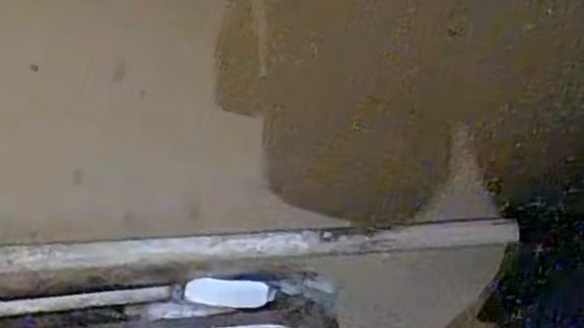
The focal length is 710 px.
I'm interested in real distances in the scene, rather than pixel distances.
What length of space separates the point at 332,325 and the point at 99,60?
1.085 ft

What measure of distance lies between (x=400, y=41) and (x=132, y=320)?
35.4 centimetres

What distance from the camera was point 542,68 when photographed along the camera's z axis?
52.6 centimetres

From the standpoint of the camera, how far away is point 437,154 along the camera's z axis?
0.591m

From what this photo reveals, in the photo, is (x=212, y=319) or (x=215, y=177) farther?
(x=212, y=319)

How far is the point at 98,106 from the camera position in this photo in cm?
51.2

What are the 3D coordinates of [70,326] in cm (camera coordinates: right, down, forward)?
(-19.9, 14.6, 64.5)

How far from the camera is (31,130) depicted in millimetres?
524

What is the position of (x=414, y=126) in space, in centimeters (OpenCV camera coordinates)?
(9.7, -3.0, 56.4)

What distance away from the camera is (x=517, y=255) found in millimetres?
600

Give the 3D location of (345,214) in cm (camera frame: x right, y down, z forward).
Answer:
(4.7, 4.5, 63.4)

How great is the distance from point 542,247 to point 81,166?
0.382 meters

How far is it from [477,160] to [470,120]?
0.048 m

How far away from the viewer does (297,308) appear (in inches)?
26.23

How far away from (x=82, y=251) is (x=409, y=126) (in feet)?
0.889

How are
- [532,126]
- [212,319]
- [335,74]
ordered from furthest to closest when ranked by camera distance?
1. [212,319]
2. [532,126]
3. [335,74]

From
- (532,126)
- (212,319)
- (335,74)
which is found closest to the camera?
(335,74)

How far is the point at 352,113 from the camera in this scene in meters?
0.544

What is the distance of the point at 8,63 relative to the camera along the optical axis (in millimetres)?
475

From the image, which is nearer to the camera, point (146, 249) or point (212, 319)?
point (146, 249)

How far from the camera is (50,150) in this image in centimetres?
54.0

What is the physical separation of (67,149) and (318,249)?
0.680 feet
